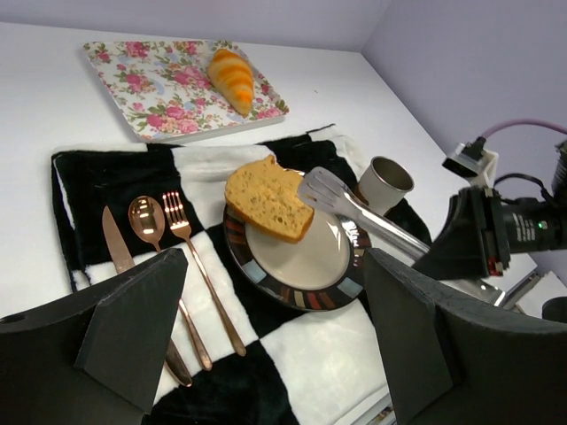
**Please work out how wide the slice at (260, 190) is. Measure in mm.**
119 mm

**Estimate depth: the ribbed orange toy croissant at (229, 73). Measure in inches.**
23 in

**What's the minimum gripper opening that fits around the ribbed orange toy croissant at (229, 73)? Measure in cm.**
7 cm

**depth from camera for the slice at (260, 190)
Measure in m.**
0.45 m

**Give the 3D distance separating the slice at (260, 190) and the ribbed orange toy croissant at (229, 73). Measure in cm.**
26 cm

